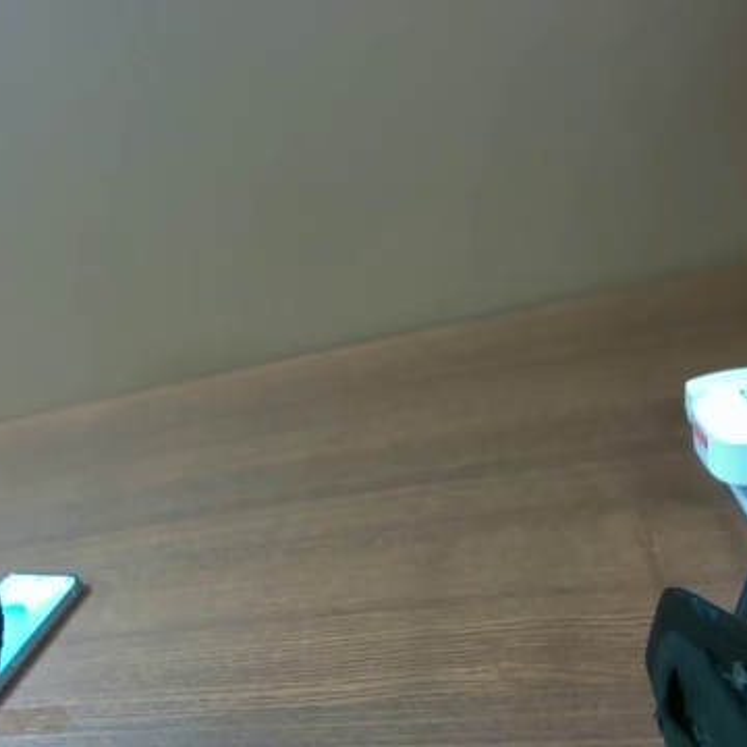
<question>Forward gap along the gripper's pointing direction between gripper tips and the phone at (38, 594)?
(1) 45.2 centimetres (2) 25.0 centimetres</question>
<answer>(2) 25.0 centimetres</answer>
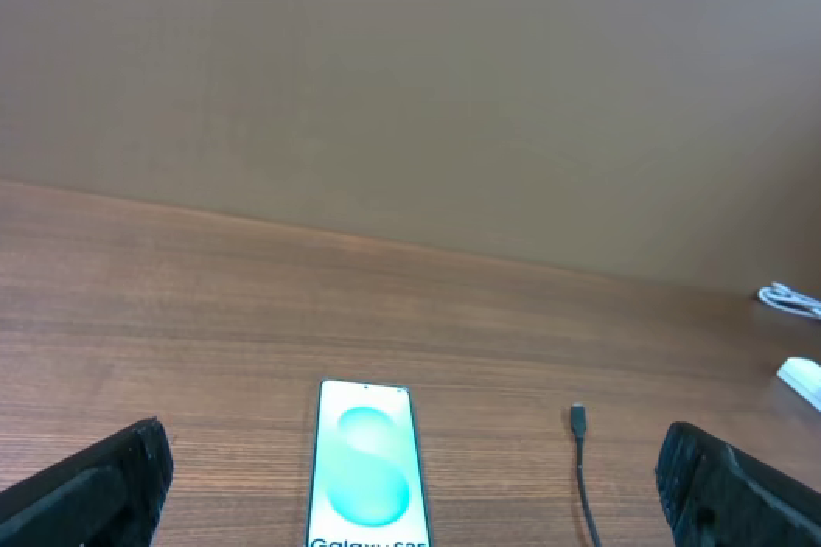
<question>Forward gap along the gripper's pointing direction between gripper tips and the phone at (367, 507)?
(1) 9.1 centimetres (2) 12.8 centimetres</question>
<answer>(2) 12.8 centimetres</answer>
